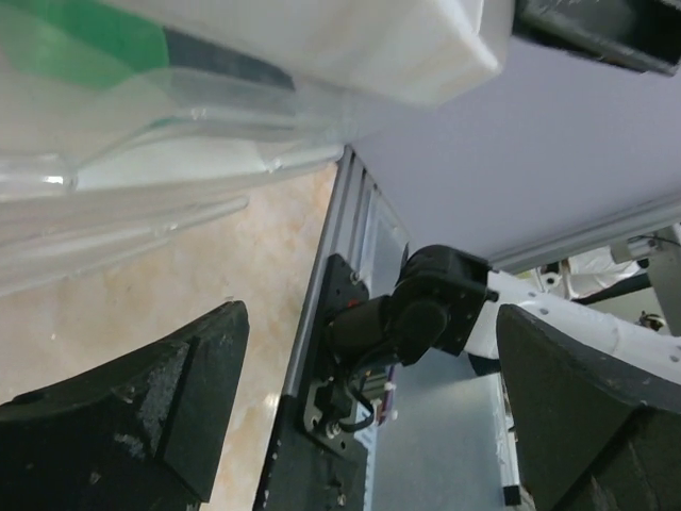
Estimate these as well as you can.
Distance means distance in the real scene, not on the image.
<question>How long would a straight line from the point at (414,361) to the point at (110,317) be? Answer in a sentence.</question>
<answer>The vector from the point at (414,361) to the point at (110,317) has a length of 224 mm.</answer>
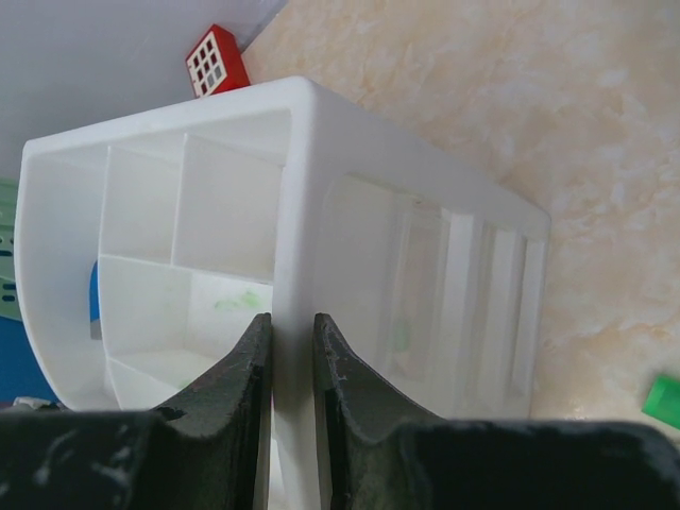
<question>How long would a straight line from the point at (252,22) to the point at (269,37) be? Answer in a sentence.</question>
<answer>The vector from the point at (252,22) to the point at (269,37) has a length of 46 mm.</answer>
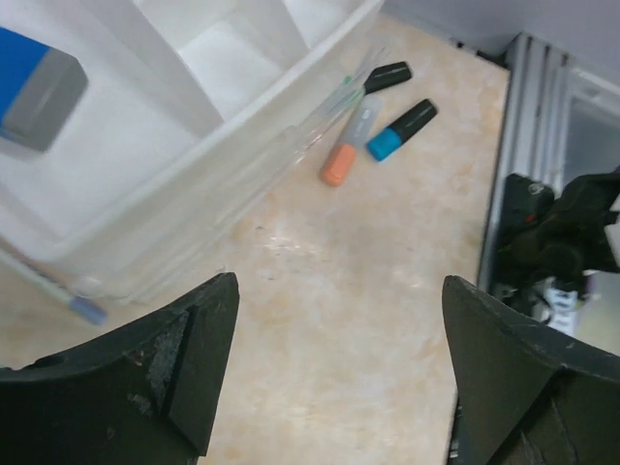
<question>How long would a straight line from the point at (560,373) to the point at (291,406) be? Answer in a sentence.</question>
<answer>The vector from the point at (560,373) to the point at (291,406) has a length of 360 mm.</answer>
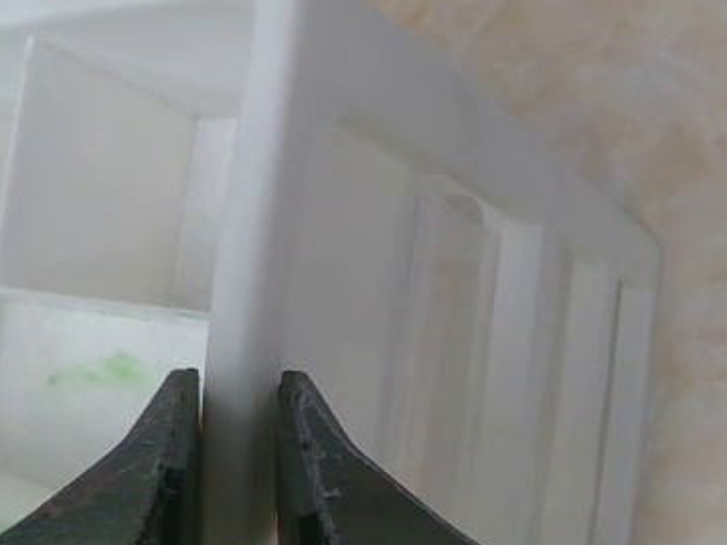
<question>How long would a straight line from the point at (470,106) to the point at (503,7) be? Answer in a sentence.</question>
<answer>The vector from the point at (470,106) to the point at (503,7) has a length of 250 mm.</answer>
